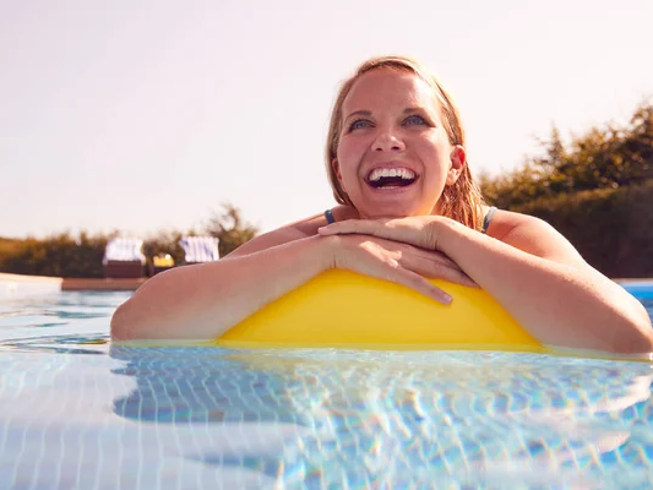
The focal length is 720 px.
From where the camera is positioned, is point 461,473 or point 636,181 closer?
point 461,473

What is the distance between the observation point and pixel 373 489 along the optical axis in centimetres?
104

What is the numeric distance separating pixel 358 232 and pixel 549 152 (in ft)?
48.3

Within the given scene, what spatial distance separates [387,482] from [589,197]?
1231cm

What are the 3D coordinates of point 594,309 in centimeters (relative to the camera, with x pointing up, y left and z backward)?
(-20, -84, -225)

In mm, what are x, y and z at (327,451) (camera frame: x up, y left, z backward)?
(-338, -2, -1181)

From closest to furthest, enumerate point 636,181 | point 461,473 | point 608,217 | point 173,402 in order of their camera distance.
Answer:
point 461,473
point 173,402
point 608,217
point 636,181

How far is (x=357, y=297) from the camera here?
257 centimetres

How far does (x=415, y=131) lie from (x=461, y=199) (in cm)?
60

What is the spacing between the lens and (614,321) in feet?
7.36

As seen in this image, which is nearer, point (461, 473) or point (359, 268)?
point (461, 473)

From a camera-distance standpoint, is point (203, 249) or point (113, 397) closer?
point (113, 397)

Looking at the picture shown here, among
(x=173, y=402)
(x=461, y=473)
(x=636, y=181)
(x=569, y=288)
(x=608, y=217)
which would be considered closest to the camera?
(x=461, y=473)

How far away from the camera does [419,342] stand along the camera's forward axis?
2.52m

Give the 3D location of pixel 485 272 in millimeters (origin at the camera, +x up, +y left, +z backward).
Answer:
(-92, -534, -2416)

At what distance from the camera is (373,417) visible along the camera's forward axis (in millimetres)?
1367

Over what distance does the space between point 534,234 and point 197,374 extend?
1.54 m

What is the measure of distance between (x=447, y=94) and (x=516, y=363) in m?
1.48

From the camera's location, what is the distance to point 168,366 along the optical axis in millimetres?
2051

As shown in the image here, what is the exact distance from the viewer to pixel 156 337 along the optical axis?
8.68ft

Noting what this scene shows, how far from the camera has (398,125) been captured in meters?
2.86

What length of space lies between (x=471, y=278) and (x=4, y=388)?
154 cm

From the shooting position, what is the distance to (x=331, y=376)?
1824 mm
